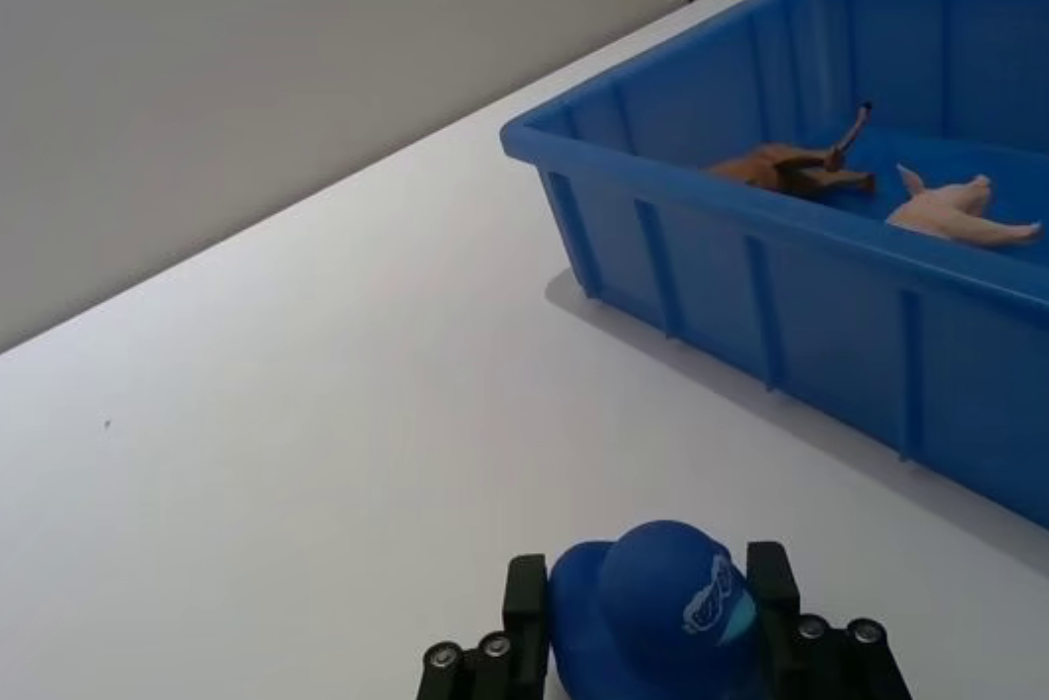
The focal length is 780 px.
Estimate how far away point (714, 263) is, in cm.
22.9
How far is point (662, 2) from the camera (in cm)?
62.0
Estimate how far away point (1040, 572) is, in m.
0.175
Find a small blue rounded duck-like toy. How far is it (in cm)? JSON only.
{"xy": [652, 612], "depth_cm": 14.4}
